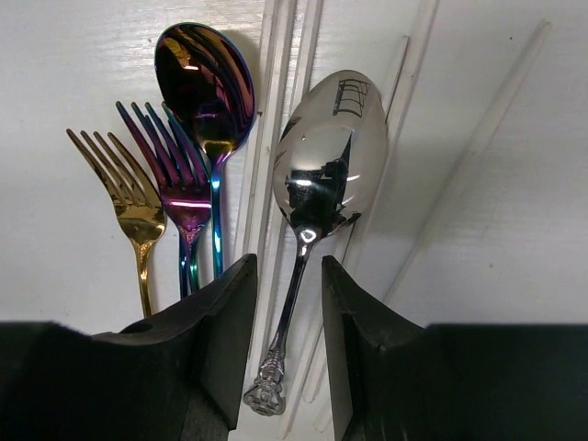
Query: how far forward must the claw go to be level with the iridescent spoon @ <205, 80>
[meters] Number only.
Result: 0.045
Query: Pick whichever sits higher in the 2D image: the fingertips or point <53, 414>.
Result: the fingertips
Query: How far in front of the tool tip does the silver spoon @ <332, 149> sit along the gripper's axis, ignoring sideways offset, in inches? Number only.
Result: 1.3
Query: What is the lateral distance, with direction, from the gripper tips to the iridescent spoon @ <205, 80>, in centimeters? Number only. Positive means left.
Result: 3.1
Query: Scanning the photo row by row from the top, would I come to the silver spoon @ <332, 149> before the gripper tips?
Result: yes
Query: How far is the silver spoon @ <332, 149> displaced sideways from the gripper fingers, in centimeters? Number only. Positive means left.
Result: -1.8
